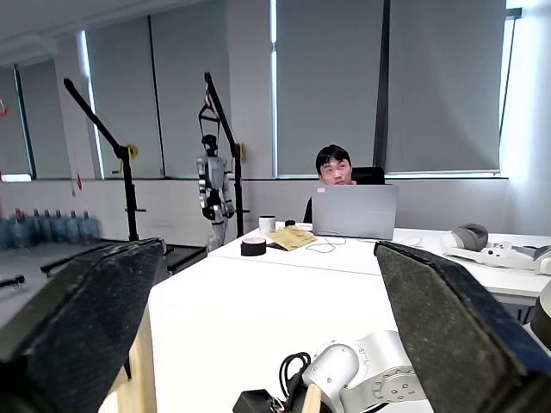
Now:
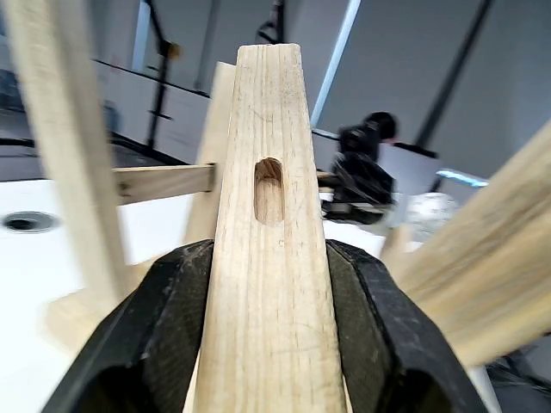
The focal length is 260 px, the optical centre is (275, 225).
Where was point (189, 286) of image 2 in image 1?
on the gripper
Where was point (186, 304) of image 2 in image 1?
on the gripper
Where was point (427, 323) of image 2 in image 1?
on the gripper
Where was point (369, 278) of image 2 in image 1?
on the gripper
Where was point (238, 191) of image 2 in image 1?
moved
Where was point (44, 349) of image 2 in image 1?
out of view
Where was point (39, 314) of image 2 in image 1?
out of view
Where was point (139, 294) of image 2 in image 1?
on the gripper
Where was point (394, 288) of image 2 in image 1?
on the gripper
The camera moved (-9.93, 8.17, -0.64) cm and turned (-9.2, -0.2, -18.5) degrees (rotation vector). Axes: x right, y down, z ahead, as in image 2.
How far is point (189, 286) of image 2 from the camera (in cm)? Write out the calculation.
Match in image 1: it moves with the camera, so can't triangulate
Depth ≈ 7.0 cm
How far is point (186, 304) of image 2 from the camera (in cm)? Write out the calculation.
Match in image 1: it moves with the camera, so can't triangulate
Depth ≈ 6.8 cm
